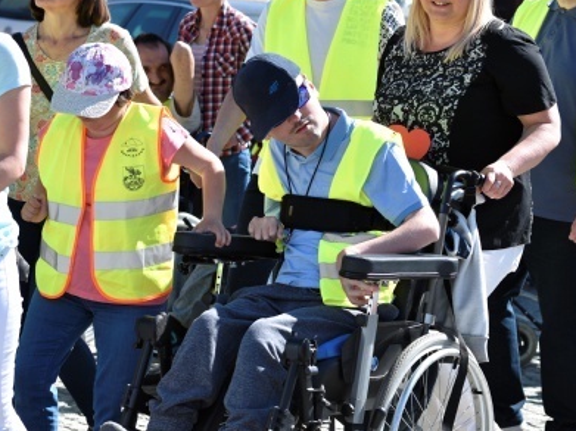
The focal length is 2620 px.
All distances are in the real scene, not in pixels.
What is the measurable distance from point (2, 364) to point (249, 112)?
1056 millimetres

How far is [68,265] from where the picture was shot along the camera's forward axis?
864 centimetres

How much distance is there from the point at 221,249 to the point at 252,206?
3.60 feet

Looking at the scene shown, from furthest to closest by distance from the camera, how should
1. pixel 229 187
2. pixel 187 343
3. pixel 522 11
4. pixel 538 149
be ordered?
pixel 229 187, pixel 522 11, pixel 538 149, pixel 187 343

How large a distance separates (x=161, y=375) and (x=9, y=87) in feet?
3.52

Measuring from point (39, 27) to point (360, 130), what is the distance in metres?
2.60

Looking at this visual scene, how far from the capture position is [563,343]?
1056 cm

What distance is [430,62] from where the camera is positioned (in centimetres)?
921

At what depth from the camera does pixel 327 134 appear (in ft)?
26.7

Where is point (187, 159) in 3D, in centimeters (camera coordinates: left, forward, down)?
(33, 861, -18)

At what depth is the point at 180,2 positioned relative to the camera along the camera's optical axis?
64.5 ft

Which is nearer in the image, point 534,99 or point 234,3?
point 534,99

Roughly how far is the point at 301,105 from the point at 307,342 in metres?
0.94

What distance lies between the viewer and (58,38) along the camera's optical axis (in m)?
10.2

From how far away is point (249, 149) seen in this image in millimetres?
13331

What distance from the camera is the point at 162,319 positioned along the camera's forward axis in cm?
781

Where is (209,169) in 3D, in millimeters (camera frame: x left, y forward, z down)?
(256, 8619, -150)

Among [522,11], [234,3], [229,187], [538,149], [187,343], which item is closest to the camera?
[187,343]

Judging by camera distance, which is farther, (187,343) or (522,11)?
(522,11)

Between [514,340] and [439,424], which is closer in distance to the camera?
[439,424]

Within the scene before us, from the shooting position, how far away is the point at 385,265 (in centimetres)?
749

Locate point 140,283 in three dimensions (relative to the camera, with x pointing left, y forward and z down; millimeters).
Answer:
(484, 8630, 223)

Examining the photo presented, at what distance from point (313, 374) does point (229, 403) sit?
0.25 metres
